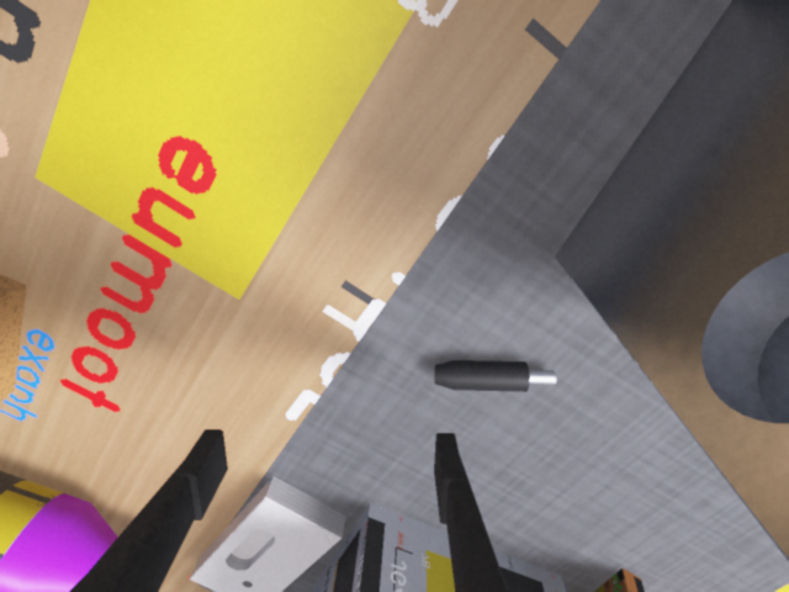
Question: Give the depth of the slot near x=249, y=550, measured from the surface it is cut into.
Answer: approximately 6 mm

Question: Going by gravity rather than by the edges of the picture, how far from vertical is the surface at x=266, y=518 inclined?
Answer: approximately 90°

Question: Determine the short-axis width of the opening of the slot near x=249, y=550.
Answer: approximately 12 mm

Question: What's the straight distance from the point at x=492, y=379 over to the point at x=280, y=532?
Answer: approximately 126 mm

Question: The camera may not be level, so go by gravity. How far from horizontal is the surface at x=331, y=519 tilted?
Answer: approximately 90°

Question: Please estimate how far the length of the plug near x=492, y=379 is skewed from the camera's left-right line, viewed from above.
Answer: approximately 1°

